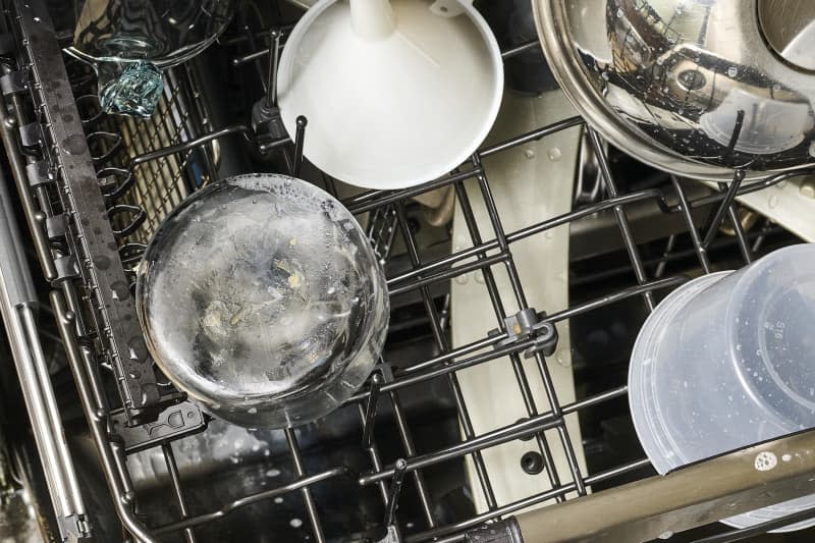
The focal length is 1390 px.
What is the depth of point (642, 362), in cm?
57.8
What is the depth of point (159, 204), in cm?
66.0
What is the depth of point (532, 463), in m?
0.613
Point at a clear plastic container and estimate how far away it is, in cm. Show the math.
Pixel: (263, 301)
Edges: (183, 203), (344, 400)
Span in the image = sqrt((344 - 183)^2 + (400 - 203)^2) = 254 px
True span ≈ 9.8 cm
Depth = focal length * true span / span in the image = 1390 * 9.8 / 254 = 53.6 cm
